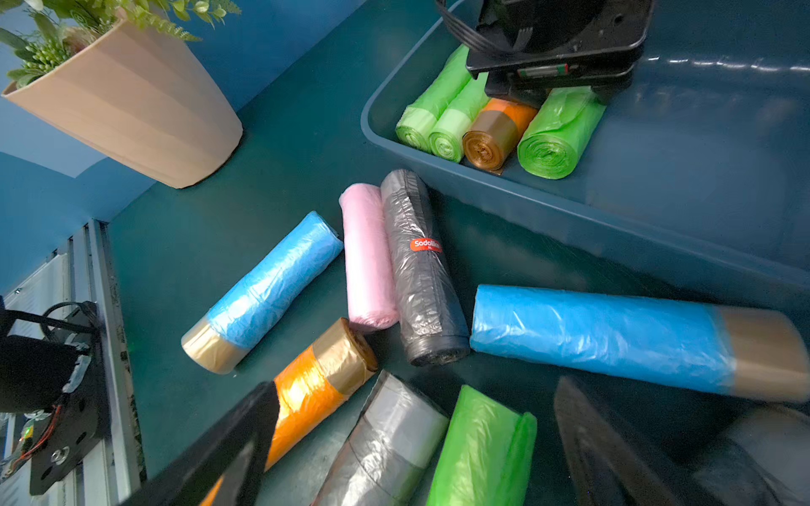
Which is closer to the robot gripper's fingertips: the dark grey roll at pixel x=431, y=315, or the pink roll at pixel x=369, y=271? The dark grey roll.
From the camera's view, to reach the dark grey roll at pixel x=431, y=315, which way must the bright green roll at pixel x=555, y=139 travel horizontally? Left.
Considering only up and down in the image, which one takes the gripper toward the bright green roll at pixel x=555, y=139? Up.
